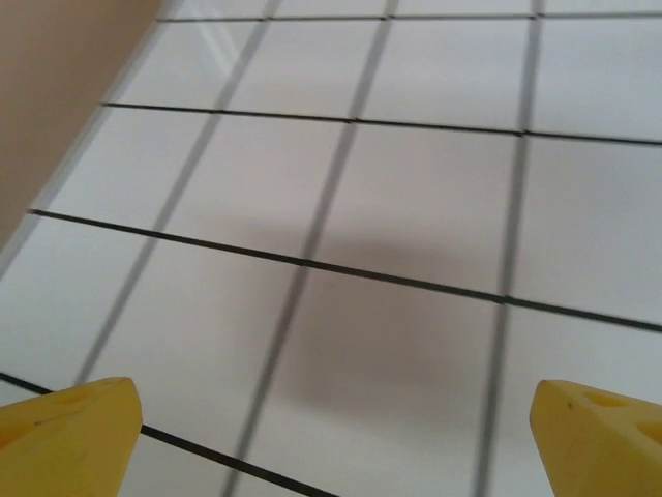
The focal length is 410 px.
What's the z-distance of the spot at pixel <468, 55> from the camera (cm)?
26.1 cm

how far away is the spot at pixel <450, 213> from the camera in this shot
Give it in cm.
21.3 cm

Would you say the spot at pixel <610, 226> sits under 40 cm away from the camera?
yes

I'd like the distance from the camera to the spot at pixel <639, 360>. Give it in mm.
166 mm

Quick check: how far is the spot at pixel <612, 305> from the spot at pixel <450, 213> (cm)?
8.3 cm

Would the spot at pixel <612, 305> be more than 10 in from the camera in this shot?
no

